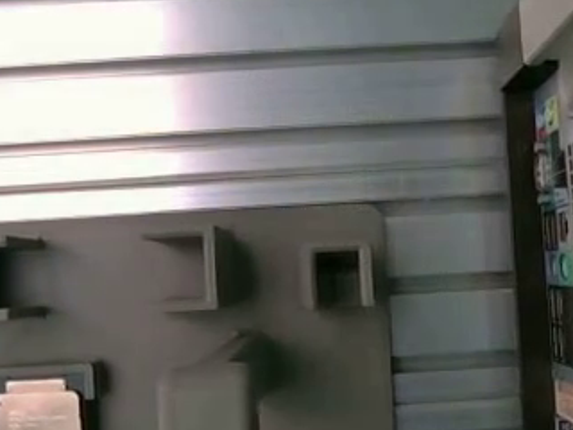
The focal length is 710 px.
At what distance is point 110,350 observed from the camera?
1.171 feet

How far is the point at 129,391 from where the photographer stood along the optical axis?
35.5cm

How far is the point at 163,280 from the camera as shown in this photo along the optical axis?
358 millimetres

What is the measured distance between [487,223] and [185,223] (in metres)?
0.153

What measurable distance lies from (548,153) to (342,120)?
10.3 cm

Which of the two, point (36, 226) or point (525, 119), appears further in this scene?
point (36, 226)

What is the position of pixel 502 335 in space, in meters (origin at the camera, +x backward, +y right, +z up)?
(-0.352, 0.109, -0.061)

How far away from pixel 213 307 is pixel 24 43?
0.577 feet

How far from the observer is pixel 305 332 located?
35.4 cm

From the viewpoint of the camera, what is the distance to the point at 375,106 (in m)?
0.365

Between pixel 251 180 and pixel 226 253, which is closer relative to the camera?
pixel 226 253

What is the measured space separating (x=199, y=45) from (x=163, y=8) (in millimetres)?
27

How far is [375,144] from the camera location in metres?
0.364

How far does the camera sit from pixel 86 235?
36.3 cm

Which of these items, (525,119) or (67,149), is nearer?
(525,119)

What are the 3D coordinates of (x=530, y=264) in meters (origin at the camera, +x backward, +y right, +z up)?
(-0.337, 0.118, -0.024)

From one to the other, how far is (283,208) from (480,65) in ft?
0.411

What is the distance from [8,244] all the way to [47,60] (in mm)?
103

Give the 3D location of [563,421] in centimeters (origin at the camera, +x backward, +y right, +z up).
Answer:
(-32.9, 13.3, -9.9)

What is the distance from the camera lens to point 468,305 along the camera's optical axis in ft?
1.163

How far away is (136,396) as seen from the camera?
13.94 inches
